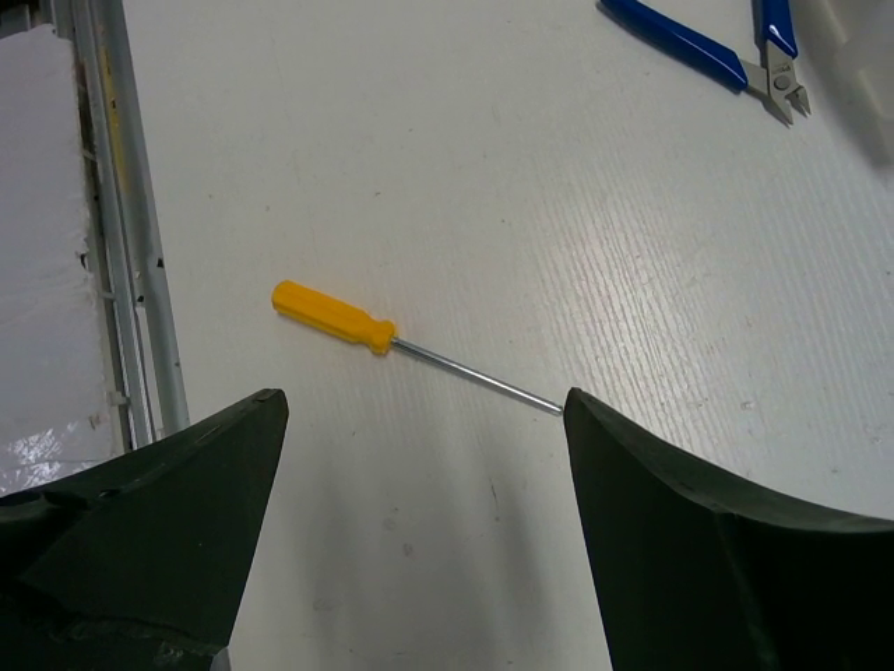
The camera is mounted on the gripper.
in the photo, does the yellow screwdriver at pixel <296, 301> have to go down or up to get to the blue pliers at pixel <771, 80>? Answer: Up.
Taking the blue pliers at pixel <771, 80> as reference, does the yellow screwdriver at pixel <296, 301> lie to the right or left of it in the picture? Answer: Left.
